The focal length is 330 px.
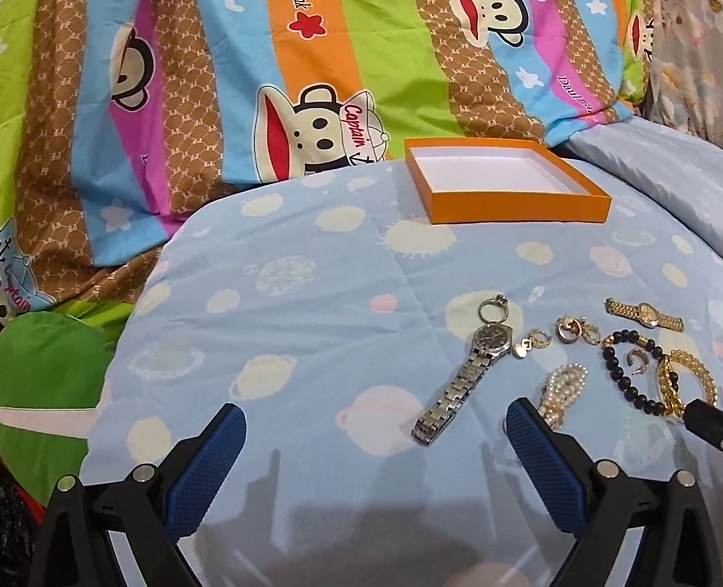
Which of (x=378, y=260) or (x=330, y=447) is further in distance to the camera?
(x=378, y=260)

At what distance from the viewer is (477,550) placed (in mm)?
101

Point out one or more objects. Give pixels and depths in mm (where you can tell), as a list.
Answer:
- pearl bracelet (563,392)
- striped cartoon monkey blanket (268,72): 403 mm
- empty orange box (520,206): 273 mm
- black bead bracelet (621,374)
- gold bangle (696,368)
- silver watch (457,383): 163 mm

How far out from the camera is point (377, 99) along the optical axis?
46.3cm

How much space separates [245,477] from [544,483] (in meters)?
0.137

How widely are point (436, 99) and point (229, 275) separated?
1.478 feet

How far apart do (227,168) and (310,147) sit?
132mm

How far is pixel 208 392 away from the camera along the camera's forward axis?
0.593ft

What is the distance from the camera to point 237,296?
0.246 metres

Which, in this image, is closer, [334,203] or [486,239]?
[486,239]

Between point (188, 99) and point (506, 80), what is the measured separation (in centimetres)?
58.1

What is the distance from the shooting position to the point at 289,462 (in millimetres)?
145

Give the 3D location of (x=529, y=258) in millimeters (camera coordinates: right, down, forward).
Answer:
(138, -30, 241)

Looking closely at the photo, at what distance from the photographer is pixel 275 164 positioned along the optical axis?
46.0 cm

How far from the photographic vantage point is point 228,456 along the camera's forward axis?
3.71 inches

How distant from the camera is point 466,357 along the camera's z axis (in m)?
0.181

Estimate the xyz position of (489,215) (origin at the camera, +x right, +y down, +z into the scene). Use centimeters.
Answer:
(11.9, -7.4, 28.1)

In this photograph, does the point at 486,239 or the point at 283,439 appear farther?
the point at 486,239
